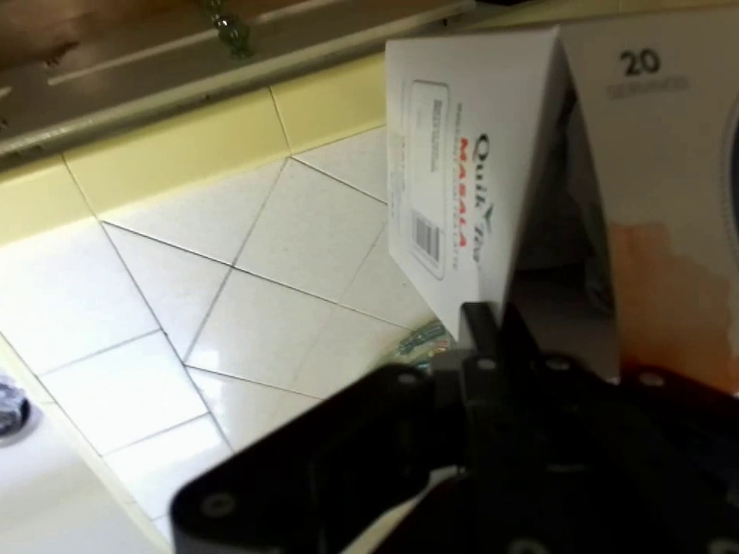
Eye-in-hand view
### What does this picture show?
A dark gripper is next to an open, mostly white tea box above a white tiled surface with yellow edging tiles.

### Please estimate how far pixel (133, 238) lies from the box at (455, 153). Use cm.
34.6

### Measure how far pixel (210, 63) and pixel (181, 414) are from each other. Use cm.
33.7

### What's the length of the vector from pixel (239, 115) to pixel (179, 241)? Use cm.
11.4

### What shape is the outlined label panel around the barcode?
It is a rectangle with rounded corners.

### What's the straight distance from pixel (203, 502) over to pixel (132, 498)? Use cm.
58.3

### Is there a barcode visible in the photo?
Yes, there is a barcode on the white flap.

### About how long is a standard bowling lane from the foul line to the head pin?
It is about 60 feet, or roughly 18 meters, long.

